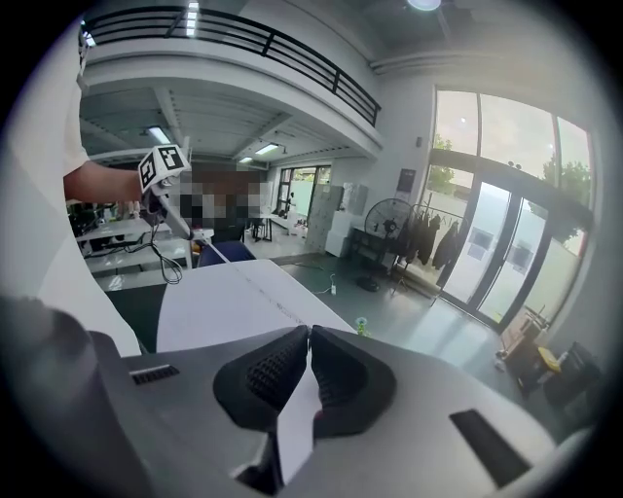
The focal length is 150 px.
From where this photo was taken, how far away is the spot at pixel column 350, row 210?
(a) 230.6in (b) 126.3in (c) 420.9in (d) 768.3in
(b)
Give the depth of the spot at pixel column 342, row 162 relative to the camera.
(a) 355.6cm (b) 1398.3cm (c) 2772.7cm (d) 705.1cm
(a)
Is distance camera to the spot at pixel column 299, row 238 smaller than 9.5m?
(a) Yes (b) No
(a)
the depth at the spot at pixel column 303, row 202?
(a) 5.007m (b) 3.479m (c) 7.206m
(a)
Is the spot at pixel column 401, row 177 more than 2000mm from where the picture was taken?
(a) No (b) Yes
(b)
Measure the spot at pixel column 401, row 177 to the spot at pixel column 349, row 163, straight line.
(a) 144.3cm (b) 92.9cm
(a)
